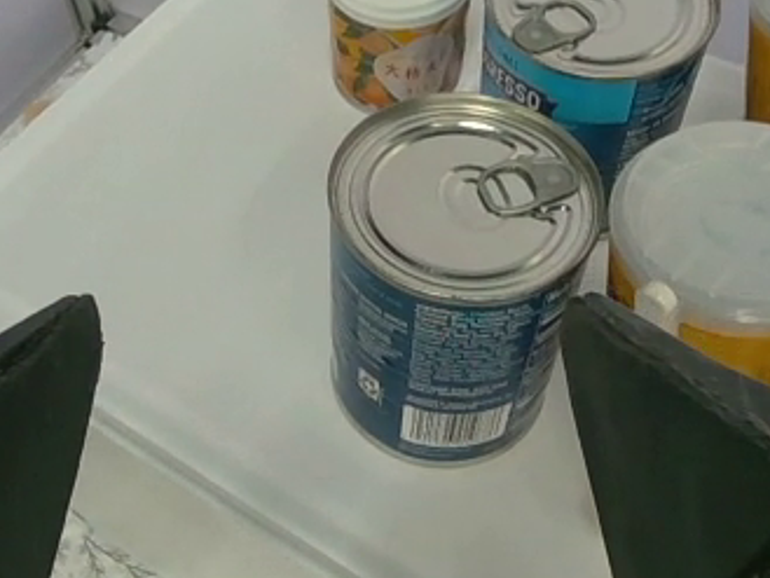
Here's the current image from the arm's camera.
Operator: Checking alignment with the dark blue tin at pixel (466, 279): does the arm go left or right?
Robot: Right, judging by the image.
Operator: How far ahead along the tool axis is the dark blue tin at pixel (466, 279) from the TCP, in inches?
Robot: Something like 2.8in.
